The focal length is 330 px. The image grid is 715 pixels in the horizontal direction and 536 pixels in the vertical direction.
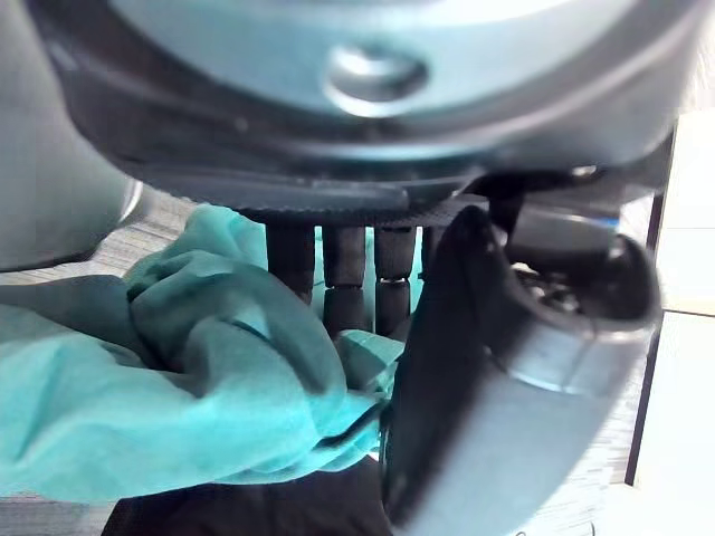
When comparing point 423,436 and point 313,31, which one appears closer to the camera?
point 313,31

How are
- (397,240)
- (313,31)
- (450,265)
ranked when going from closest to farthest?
1. (313,31)
2. (450,265)
3. (397,240)

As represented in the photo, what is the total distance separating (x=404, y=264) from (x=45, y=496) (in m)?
0.122

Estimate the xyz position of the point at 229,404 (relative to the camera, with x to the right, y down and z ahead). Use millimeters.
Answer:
(-31, 26, 74)

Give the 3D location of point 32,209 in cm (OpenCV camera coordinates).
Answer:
(-16.7, -3.8, 16.2)

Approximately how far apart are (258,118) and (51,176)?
6.98 inches

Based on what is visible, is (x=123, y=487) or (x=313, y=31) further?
(x=123, y=487)

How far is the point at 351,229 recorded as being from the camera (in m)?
0.123

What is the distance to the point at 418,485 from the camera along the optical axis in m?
0.066

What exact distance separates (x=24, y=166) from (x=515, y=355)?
220mm

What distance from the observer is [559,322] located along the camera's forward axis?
0.045 m

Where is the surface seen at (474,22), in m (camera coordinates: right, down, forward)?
(0.012, -0.030, 0.038)

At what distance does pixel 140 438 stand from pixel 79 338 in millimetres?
29

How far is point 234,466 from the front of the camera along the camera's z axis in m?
0.081

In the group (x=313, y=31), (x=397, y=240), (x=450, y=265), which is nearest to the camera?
(x=313, y=31)

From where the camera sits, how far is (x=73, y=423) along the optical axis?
0.239 ft

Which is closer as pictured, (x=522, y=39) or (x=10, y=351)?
(x=522, y=39)

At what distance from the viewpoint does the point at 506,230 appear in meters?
0.054

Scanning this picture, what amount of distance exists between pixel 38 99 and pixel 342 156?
0.177m

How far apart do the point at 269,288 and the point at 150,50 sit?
0.055 m

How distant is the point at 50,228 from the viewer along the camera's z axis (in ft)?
0.559

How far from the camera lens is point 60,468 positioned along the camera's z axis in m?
0.075

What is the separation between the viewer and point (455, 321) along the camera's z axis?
0.057 meters
